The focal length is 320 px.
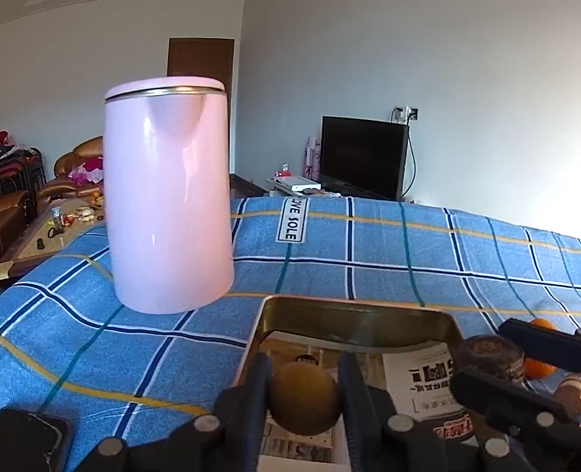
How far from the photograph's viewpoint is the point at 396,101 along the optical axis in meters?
1.776

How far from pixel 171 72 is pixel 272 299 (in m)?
4.391

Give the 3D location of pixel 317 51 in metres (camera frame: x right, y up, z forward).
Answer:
(0.207, 1.576, 2.412)

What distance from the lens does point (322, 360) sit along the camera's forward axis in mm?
236

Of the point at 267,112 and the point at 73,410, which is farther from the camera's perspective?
the point at 267,112

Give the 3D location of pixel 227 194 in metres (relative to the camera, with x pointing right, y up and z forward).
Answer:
(-0.065, 0.044, 0.327)

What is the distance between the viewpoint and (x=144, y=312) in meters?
0.287

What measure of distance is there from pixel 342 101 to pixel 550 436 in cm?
244.5

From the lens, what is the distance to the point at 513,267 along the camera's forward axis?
39.7 cm

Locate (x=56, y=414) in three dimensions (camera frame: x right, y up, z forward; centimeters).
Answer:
(-17.1, -11.9, 15.8)

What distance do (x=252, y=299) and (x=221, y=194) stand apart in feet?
0.359

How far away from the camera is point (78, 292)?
0.919 feet

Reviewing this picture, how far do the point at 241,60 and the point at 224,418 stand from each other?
461.0 cm

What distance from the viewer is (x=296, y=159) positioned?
294.6cm

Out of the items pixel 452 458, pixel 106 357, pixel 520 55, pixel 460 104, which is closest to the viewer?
pixel 452 458

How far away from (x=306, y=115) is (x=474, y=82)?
5.406 feet

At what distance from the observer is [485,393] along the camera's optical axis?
0.099 metres

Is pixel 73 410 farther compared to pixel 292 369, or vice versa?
pixel 73 410

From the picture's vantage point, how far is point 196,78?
244mm

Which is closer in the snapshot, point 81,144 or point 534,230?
point 534,230

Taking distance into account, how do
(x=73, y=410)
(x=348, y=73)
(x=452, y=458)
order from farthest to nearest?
(x=348, y=73)
(x=73, y=410)
(x=452, y=458)

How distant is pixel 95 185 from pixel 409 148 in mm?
2754

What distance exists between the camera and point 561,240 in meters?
0.434
